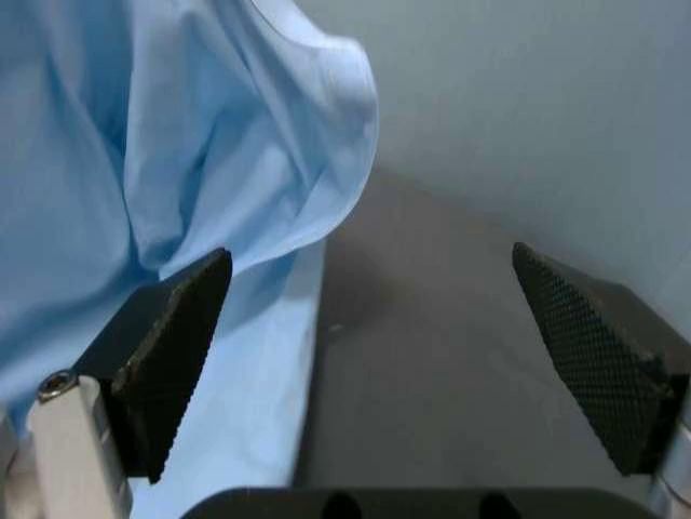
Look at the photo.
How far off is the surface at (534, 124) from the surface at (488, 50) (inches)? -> 3.6 inches
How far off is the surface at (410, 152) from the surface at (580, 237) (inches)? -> 9.6 inches
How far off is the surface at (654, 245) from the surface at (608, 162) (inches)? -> 3.9 inches
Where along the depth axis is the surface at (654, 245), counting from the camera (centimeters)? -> 42.4 centimeters
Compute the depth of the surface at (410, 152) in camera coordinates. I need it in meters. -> 0.520 meters
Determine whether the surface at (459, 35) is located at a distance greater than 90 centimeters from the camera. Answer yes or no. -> no
